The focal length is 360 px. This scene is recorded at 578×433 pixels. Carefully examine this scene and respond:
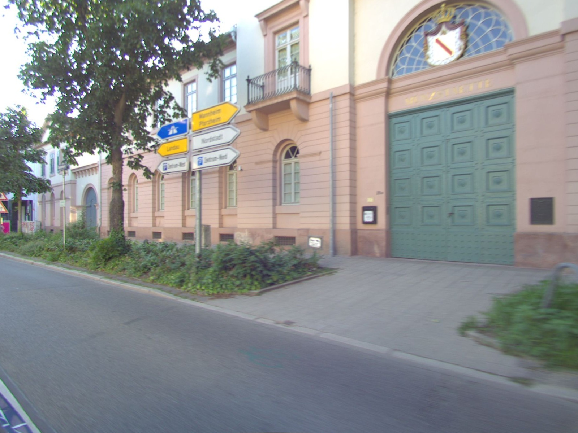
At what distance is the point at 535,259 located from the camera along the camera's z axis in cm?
892

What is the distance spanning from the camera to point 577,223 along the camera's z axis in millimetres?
8140

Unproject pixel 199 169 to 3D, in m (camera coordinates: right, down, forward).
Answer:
(-2.16, -1.11, 8.66)

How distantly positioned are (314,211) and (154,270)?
562 centimetres

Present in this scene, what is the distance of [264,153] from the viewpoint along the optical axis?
1420 cm

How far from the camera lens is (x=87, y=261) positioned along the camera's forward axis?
1177 centimetres

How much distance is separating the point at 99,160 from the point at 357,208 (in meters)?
21.0

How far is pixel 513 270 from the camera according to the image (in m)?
8.89

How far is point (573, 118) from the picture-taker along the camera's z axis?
8.19 m

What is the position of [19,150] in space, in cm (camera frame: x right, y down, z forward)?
(-1508, -358, 1961)

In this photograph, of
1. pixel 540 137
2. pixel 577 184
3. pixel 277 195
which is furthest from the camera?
pixel 277 195

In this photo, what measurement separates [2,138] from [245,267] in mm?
18530

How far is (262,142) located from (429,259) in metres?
7.50

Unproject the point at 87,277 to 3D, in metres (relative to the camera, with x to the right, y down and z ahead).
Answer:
(-5.64, 1.67, 9.90)

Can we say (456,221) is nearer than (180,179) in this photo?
Yes

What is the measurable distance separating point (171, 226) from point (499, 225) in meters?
15.4

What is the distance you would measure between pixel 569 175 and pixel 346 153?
18.9 ft

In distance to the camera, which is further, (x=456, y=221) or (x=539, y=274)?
(x=456, y=221)

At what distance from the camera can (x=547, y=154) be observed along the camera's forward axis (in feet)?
29.0

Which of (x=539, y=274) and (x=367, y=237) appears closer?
(x=539, y=274)

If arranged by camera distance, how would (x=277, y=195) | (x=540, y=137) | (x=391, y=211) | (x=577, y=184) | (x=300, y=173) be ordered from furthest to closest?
(x=277, y=195) → (x=300, y=173) → (x=391, y=211) → (x=540, y=137) → (x=577, y=184)

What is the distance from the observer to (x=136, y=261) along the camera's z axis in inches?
422

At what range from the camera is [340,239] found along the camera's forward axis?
468 inches
